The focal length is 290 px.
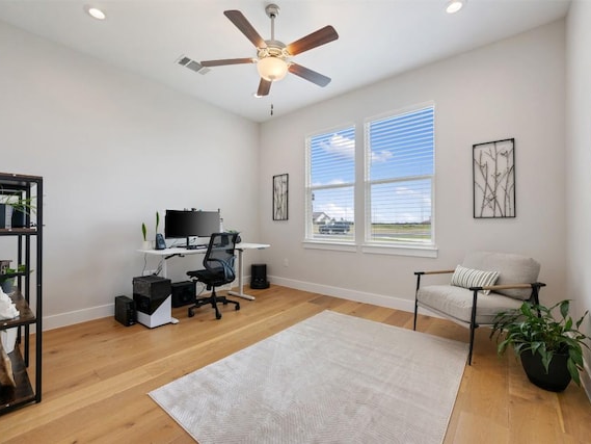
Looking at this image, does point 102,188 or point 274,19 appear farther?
point 102,188

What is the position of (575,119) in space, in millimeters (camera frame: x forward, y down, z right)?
(2381, -834, 2270)

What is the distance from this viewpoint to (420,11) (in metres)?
2.55

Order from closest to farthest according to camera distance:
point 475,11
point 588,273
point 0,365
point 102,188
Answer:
point 0,365
point 588,273
point 475,11
point 102,188

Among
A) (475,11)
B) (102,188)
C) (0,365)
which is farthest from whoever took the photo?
(102,188)

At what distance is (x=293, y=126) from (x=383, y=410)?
13.6ft

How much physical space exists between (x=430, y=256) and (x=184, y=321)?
2.94m

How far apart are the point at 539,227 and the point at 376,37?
2437 millimetres

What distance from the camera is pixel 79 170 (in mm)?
3103

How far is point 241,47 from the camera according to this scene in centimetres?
303

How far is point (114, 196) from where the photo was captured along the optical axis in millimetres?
3390

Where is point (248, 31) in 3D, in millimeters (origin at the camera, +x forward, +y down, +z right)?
(2136, -1416, -351)

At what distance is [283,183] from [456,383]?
369cm

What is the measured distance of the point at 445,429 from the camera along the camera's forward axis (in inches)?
62.6

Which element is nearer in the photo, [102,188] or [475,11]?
[475,11]

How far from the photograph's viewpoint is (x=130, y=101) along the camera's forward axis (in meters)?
3.53

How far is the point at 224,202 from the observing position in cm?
468

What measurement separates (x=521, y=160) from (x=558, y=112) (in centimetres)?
48

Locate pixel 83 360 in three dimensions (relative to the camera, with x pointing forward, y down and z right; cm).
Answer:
(229, 112, -171)

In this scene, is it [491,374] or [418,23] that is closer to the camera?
[491,374]

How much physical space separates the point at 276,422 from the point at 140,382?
1055mm

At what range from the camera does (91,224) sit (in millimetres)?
3202

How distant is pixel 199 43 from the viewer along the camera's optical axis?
2.95m
